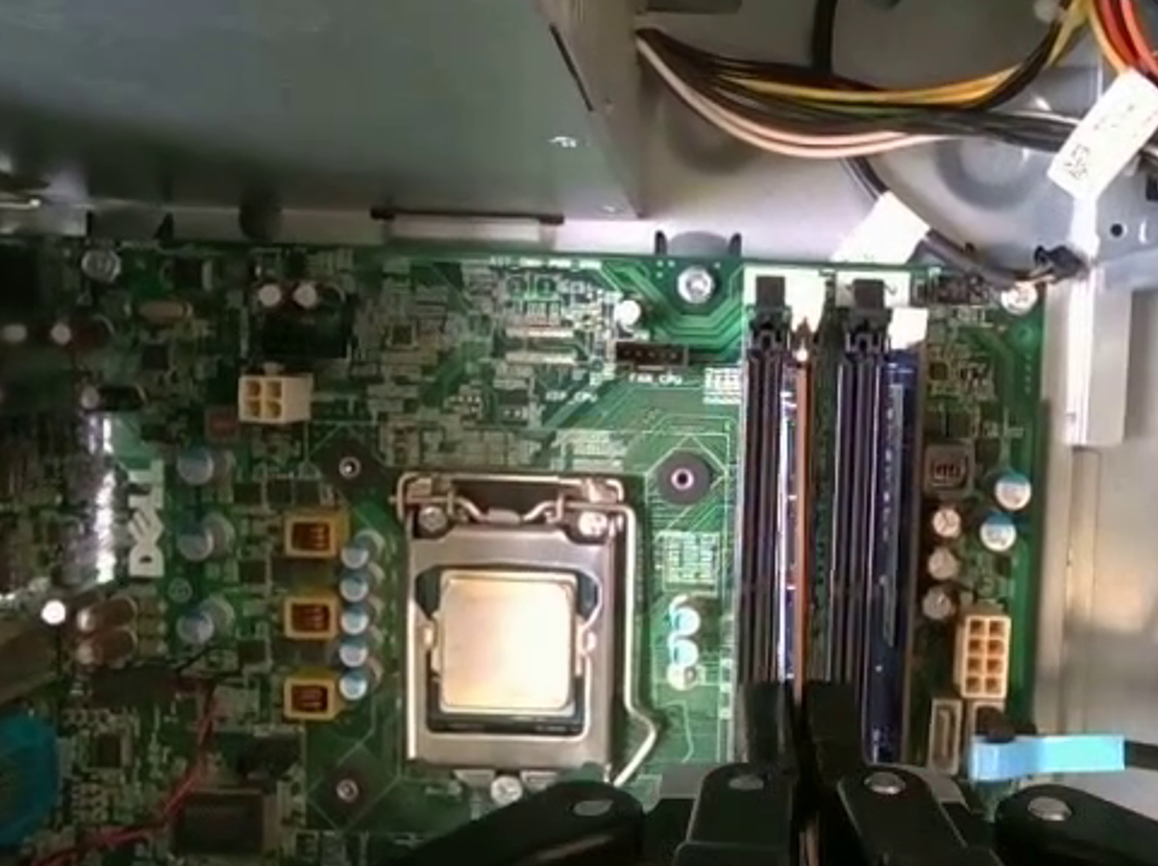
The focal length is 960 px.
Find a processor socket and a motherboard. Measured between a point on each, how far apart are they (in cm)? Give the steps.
Processor socket: at (518, 559), depth ≈ 21.1 cm
Motherboard: at (347, 547), depth ≈ 20.9 cm
Gap in the image plane ≈ 3.7 cm
Depth gap = 21.1 - 20.9 = 0.2 cm
Straight-line distance = sqrt(gap in the image plane^2 + depth gap^2) = sqrt(3.7^2 + 0.2^2) = 3.7 cm
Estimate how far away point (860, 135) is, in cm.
21.2
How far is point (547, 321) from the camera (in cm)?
21.2
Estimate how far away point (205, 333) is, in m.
0.211
